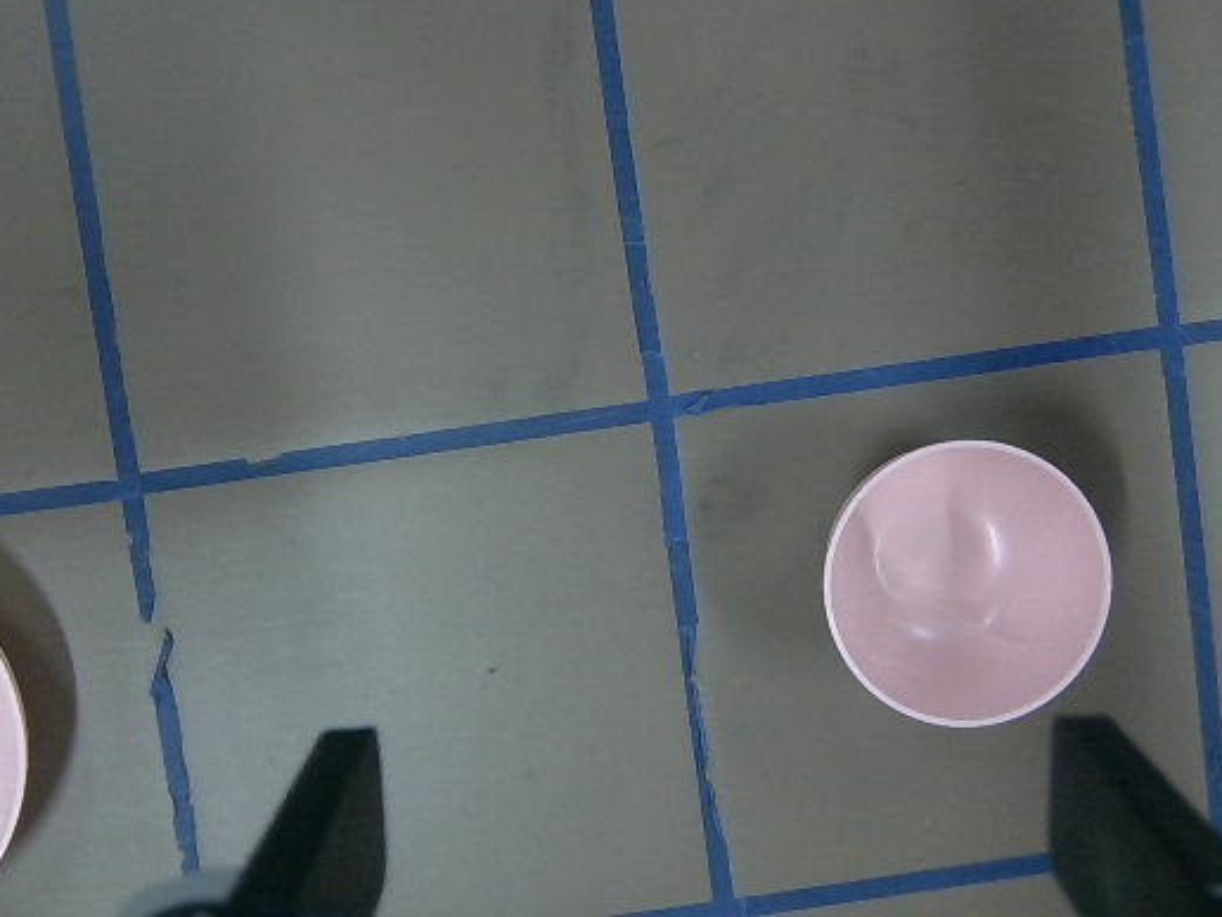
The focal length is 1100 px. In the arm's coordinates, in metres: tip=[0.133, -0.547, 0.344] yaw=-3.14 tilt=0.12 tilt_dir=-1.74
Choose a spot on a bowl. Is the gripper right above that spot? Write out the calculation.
Bowl: pixel (967, 572)
Spot straight below the gripper: (647, 488)
Gap right in the image: about 0.146 m
Gap up in the image: about -0.041 m
Image right, in the arm's axes = (cos(yaw), sin(yaw)) = (cos(-3.14), sin(-3.14)) = (-1.000, -0.002)
Image up, in the arm's axes = (-sin(yaw), cos(yaw)) = (0.002, -1.000)
Move = gap right * image right + gap up * image up = 0.146 * (-1.000, -0.002) + (-0.041) * (0.002, -1.000) = (-0.146, 0.041) m
Goal = tip + move = (0.133, -0.547) + (-0.146, 0.041) = (-0.013, -0.506) m
Distance to move = sqrt((-0.146)^2 + 0.041^2) = 0.152 m
Lined up (within 0.02 m)? 0.152 >= 0.02, so no
